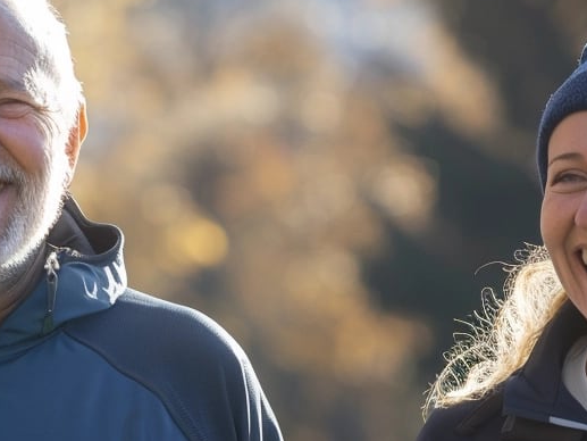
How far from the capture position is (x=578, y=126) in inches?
143

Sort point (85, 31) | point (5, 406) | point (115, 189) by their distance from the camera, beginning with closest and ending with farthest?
point (5, 406) < point (85, 31) < point (115, 189)

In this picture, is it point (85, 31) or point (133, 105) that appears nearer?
point (85, 31)

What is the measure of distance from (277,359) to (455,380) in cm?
3892

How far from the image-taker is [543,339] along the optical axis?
3825 mm

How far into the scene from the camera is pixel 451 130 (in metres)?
29.1

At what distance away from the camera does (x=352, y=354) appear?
1662 inches

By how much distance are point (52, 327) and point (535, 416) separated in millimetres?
886

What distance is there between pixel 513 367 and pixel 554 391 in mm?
234

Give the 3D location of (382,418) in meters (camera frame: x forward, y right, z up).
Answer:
(42.47, 1.85, -4.14)

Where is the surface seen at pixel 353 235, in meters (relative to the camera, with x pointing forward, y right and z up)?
(40.32, 1.19, -0.30)

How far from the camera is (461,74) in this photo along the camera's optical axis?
116 ft

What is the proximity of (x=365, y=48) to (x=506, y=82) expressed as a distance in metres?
25.6

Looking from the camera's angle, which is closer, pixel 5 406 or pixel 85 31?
pixel 5 406

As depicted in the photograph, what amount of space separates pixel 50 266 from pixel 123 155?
38.5m

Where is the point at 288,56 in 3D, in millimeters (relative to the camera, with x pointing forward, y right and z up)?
(47253, -103, 3780)

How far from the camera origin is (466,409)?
12.5 feet

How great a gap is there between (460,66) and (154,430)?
31.4 m

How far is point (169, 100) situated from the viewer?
5021 cm

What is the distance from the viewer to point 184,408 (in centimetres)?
373

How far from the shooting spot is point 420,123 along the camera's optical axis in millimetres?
29395

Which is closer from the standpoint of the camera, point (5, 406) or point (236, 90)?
point (5, 406)

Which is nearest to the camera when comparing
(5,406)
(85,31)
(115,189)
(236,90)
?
(5,406)
